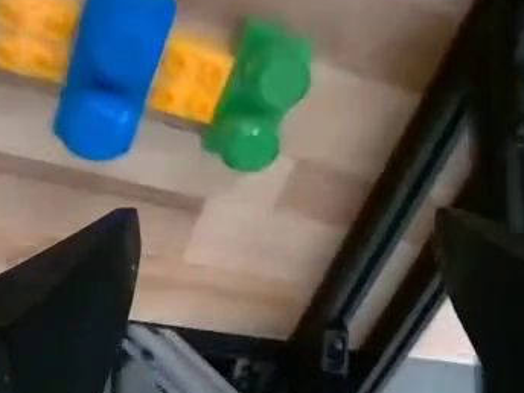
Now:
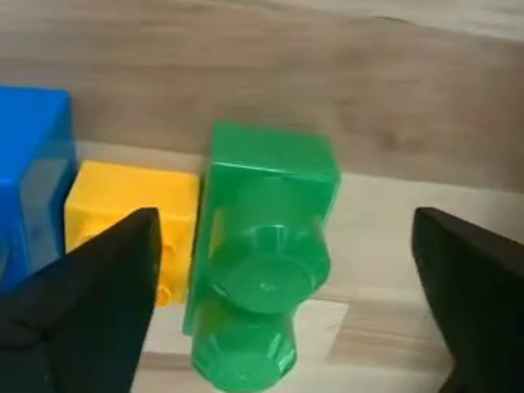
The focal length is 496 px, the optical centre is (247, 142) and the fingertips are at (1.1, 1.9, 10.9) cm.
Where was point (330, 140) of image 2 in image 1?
[303, 36]
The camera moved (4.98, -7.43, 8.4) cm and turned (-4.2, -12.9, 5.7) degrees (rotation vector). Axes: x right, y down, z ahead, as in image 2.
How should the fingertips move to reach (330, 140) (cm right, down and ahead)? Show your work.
In image 1: (303, 36)
Lens distortion: small
Without the rotation = (303, 36) rotated by (4.2, 12.9, -5.7) degrees = (409, -21)
Disparity in y = -21 − 140 = -161 px
Pixels from centre = -21 − 142 = -163 px
Depth = (focal length × move down − pixels from centre × move ahead) / disparity = (496 × (-7.43) − (-163) × 8.4) / (-161) = (-3685.28 − (-1369.2)) / (-161) = -2316.08 / (-161) = 14.4 cm
Right of the camera = (x − centre x) × depth / focal length = (330 − 247) × 14.4 / 496 = 2.4 cm
Down from the camera = (y − centre y) × depth / focal length = (140 − 142) × 14.4 / 496 = -0.1 cm
From the fingertips = (right, down, depth) − fingertips = (2.4, -0.1, 14.4) − (1.1, 1.9, 10.9) = (1.3, -2.0, 3.5) cm
Between the fingers? no
